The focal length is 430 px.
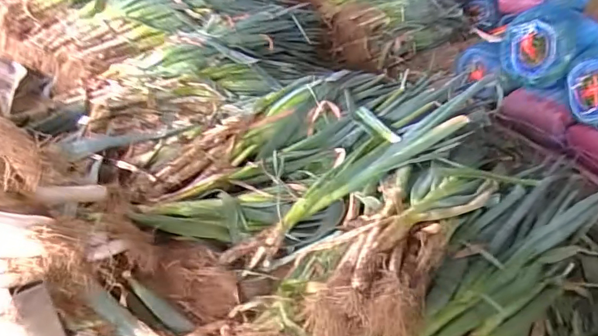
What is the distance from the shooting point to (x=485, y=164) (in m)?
1.144

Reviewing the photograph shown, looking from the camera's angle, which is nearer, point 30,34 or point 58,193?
point 58,193

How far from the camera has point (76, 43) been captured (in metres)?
1.661

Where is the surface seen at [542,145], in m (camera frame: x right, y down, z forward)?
(0.910, -0.085, 1.568)

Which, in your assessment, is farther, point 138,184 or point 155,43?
point 155,43

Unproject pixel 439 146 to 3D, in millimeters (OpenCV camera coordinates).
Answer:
(356, -55, 1072)

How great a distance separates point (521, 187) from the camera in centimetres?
100.6

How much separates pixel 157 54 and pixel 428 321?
1297 millimetres

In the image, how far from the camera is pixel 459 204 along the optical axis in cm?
91.0

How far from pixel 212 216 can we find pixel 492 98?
3.799 feet

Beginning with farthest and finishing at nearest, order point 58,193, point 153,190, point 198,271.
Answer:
point 153,190 → point 198,271 → point 58,193

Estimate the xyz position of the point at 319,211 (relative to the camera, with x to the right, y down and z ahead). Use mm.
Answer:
(54, 110, 1097)

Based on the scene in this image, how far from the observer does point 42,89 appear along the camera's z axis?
65.35 inches

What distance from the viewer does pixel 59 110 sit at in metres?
1.456

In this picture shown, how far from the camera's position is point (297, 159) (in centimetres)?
115.9

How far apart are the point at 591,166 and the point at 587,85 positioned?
280 millimetres

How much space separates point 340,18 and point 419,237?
1.508 meters

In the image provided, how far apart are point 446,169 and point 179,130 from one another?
741 millimetres

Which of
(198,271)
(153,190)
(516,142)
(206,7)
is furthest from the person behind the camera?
(206,7)

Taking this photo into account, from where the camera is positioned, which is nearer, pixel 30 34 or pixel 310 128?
pixel 310 128

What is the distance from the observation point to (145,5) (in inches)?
69.43

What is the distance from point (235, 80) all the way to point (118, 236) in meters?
0.683

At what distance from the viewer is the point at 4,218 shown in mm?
622
